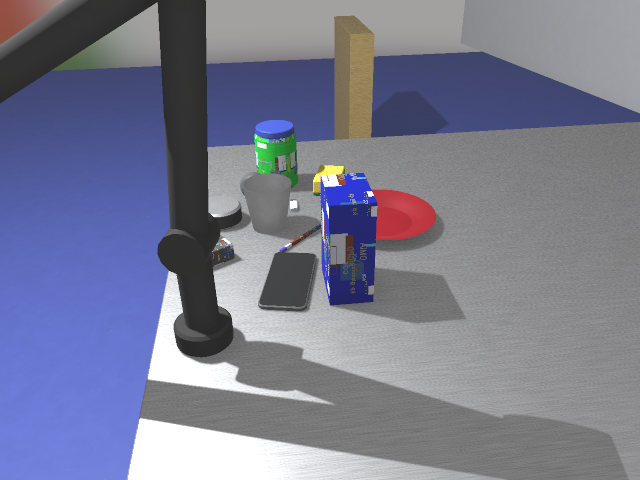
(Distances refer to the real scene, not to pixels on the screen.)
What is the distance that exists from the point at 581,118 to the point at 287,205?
3316 mm

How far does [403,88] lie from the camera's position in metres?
4.381

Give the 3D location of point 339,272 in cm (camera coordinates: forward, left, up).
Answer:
(81.1, -2.8, -4.7)

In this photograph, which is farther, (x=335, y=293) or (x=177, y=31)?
(x=335, y=293)

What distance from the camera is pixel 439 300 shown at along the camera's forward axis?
0.848 meters

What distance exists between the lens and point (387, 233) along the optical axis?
1.017 meters

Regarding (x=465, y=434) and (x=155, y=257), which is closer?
(x=465, y=434)

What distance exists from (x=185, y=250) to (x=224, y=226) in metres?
0.375

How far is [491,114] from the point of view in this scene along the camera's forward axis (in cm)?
380.1

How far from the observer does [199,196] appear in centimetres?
64.6

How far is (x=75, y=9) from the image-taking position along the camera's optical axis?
54.1 centimetres

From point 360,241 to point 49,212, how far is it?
7.566 feet

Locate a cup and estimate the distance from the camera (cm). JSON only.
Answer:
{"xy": [267, 205], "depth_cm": 98.7}

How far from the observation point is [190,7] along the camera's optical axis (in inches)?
21.08

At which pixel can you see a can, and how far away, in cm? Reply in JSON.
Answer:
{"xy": [225, 211], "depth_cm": 103.4}

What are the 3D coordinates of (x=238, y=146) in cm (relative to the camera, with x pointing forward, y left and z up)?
(141.4, 20.7, 23.8)

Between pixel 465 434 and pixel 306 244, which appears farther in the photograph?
pixel 306 244

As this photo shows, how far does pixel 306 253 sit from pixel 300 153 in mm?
476

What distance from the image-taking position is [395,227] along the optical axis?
1.035m
